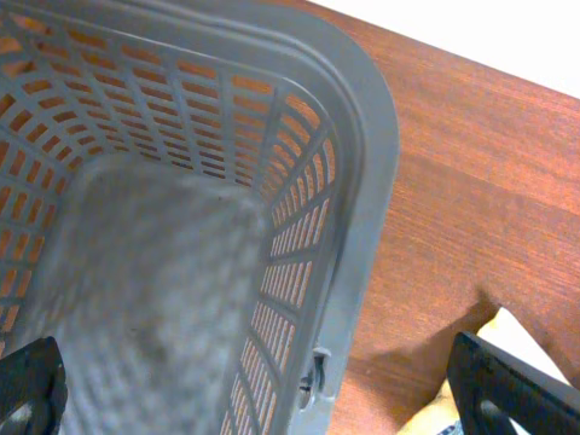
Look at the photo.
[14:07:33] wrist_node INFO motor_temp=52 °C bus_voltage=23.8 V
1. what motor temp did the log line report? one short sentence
The motor temp was 52 °C.
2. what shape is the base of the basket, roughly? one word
Rectangular
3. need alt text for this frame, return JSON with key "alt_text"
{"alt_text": "View from above of an empty plastic basket on a wooden surface, with dark gripper fingers at the lower edges"}
4. How far is the spot at (560, 64) from me, looking through this camera?
49.1 centimeters
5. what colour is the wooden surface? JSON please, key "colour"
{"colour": "brown"}
6. Would you say the spot at (402, 73) lies more than 23 centimeters from where the camera is?
yes
7. Find the depth of the grey basket @ (354, 158).
18.2 centimeters
